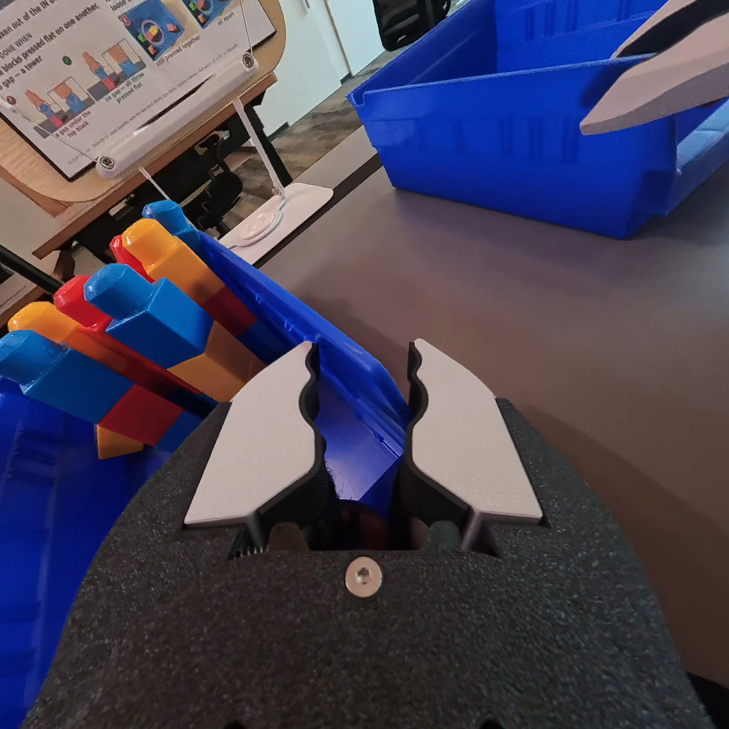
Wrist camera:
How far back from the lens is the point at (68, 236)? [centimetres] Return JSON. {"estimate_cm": 119}
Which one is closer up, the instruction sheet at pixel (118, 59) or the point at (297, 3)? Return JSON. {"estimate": "instruction sheet at pixel (118, 59)"}
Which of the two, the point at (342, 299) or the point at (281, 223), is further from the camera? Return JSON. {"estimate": "point at (281, 223)"}
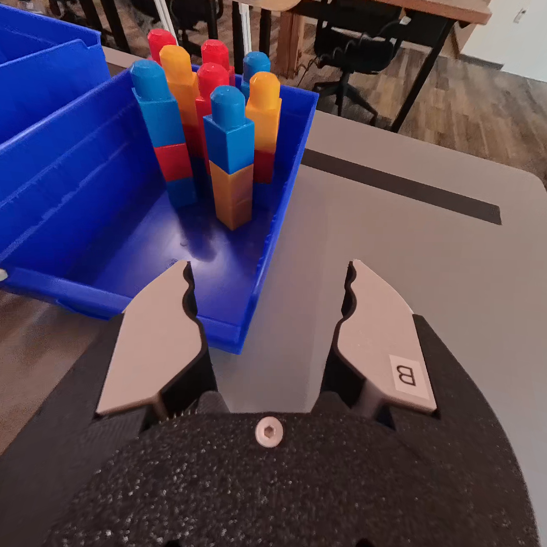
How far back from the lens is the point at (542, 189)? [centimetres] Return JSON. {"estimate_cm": 40}
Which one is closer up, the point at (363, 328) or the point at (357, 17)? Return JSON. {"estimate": "point at (363, 328)"}
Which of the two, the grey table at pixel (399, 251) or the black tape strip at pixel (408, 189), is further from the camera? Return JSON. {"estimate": "black tape strip"}
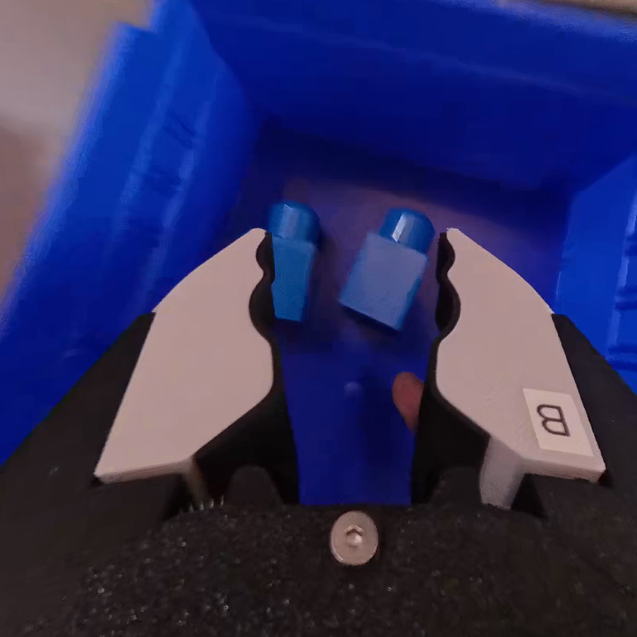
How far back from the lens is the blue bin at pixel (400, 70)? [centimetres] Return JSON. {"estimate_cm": 15}
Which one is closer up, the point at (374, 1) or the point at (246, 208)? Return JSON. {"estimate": "point at (374, 1)"}
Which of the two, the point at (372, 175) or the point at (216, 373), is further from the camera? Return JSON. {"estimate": "point at (372, 175)"}
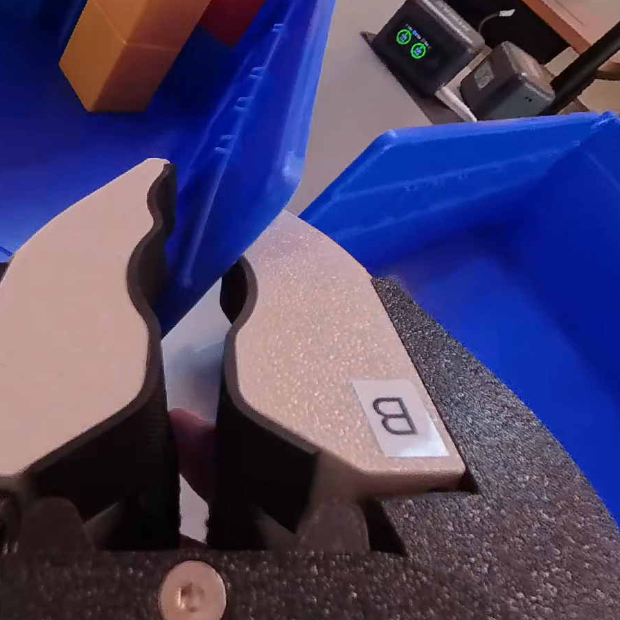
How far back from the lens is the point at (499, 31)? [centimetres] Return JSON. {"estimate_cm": 168}
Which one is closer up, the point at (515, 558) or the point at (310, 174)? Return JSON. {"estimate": "point at (515, 558)"}
